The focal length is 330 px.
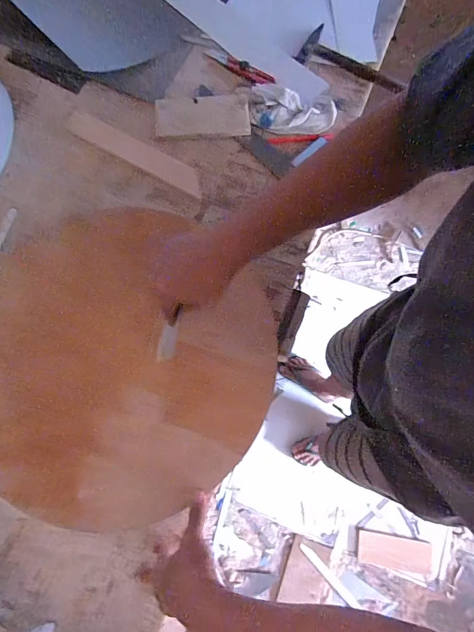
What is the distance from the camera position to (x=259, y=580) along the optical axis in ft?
3.686

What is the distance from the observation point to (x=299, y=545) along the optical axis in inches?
46.04

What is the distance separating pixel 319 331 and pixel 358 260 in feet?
1.198

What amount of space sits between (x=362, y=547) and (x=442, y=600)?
0.907 ft

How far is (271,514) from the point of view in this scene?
3.960 ft

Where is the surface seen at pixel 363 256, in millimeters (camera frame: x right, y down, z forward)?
(553, -262, 1453)

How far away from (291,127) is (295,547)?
1.299 metres

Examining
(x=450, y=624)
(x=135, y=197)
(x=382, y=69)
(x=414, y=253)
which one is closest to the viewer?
(x=135, y=197)

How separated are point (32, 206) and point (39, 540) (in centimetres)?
57.3

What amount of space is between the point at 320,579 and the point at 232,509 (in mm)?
365

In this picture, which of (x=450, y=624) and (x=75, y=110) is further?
(x=450, y=624)

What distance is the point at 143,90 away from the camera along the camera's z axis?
26.39 inches

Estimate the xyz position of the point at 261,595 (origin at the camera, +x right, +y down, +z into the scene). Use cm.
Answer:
(7.9, 91.7, 109.0)

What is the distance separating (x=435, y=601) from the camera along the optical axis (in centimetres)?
110.3

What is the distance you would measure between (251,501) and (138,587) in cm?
80.9

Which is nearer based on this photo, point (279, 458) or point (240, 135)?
point (240, 135)

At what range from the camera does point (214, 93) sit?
64.9cm

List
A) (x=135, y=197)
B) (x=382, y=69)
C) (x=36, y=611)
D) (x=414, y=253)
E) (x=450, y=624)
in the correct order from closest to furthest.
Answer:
(x=36, y=611), (x=135, y=197), (x=382, y=69), (x=450, y=624), (x=414, y=253)

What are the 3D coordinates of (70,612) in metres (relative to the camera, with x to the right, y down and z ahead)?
(-0.236, 0.420, 0.471)

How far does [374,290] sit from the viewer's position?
1386 mm

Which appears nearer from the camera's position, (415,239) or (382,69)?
(382,69)

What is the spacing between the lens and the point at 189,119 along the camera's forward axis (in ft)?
2.125

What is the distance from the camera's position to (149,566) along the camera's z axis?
1.575ft
